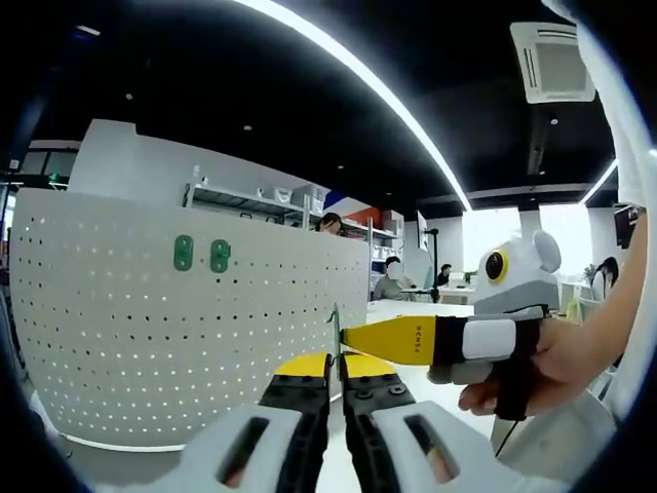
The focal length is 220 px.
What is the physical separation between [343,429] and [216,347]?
27.4 centimetres

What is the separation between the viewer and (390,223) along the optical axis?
205.85 inches

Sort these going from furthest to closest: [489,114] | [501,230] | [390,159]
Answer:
[501,230]
[390,159]
[489,114]

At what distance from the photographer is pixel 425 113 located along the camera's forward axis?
207.6 centimetres

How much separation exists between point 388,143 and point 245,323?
311.8 centimetres

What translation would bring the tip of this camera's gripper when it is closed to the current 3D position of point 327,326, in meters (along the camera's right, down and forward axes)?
(-0.005, 0.097, 0.283)

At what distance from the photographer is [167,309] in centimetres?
20.5

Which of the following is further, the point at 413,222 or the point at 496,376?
the point at 413,222

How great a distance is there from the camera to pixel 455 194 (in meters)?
4.514

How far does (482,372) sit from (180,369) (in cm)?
32.4

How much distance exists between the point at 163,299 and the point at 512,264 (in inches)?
13.94

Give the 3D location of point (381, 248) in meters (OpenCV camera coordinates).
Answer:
(1.010, -0.052, 4.339)

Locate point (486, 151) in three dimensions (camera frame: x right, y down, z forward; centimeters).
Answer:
(253.6, -162.6, 262.1)

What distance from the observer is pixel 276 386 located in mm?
71

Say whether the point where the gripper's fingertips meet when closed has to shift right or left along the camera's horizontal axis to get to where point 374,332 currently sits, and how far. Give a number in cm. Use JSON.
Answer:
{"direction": "right", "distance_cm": 2.4}

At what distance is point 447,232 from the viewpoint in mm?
5284

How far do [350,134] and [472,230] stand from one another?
14.053 ft

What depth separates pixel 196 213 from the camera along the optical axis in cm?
23.8

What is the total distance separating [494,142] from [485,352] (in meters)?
3.732

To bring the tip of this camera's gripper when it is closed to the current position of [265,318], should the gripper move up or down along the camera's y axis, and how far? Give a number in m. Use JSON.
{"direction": "down", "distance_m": 0.054}

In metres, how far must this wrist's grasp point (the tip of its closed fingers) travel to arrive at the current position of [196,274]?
0.205

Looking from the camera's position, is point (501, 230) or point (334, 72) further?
point (501, 230)

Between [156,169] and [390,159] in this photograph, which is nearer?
[156,169]

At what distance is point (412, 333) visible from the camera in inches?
3.77

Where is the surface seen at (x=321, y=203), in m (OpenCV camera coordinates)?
(-0.147, -0.699, 3.203)

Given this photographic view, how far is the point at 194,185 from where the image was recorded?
1.755 meters

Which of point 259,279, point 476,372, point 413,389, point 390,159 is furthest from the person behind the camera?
point 390,159
